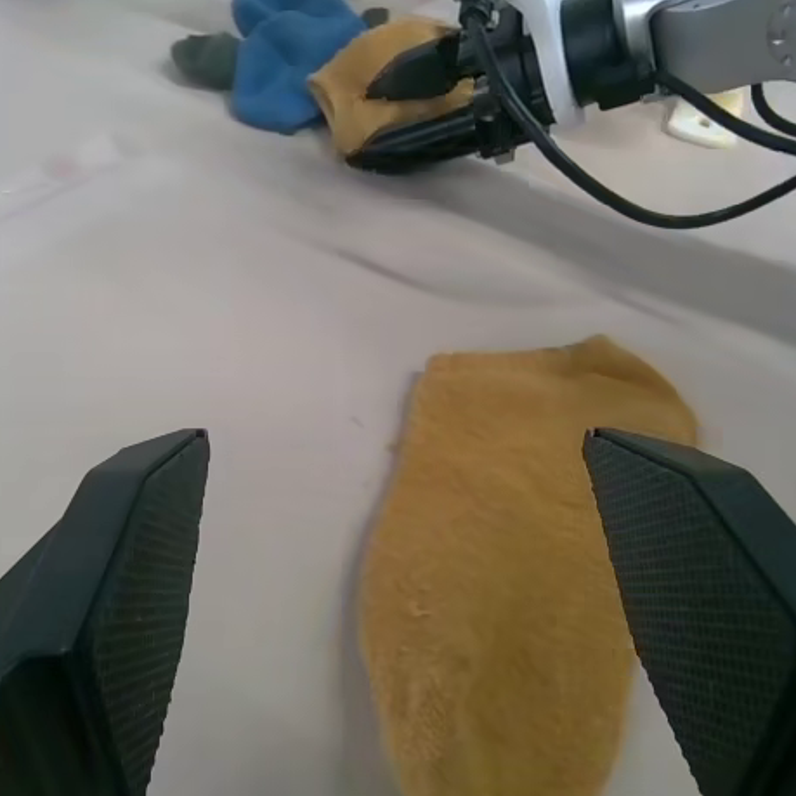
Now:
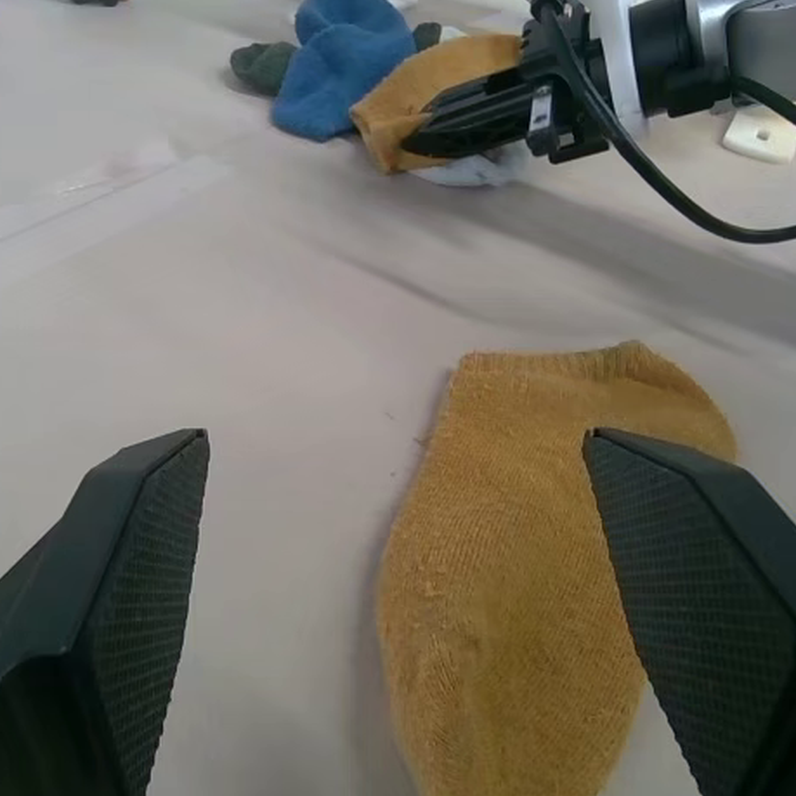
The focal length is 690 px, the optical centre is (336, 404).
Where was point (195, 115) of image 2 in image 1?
[137, 110]
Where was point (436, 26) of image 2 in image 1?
[383, 11]
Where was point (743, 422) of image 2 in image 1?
[706, 411]
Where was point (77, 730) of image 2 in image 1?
on the gripper
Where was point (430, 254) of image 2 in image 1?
[389, 250]
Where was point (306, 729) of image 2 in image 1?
[294, 763]
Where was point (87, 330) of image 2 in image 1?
[36, 345]
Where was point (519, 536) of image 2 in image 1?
[499, 544]
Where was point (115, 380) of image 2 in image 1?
[69, 398]
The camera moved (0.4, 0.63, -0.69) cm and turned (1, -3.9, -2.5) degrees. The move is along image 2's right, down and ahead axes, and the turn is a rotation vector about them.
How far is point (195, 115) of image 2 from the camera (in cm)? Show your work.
Same point in image 1: (137, 110)
Lens distortion: small
Without the rotation = (137, 110) rotated by (-1, 3.9, 2.5) degrees = (201, 122)
Shift in y = 122 − 115 = 7 px, too small to triangulate
Depth by eye ≈ 40.4 cm
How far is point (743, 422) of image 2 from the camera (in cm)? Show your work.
Same point in image 1: (706, 411)
Lens distortion: small
Without the rotation = (706, 411) rotated by (-1, 3.9, 2.5) degrees = (768, 441)
Shift in x = 768 − 743 = 25 px
Pixels from centre = 768 − 336 = 432 px
Depth = (focal length × move right − pixels from centre × move ahead) ÷ shift = (690 × 0.4 − 432 × (-0.69)) ÷ 25 = (276 − (-298.08)) ÷ 25 = 574.08 ÷ 25 = 23.0 cm
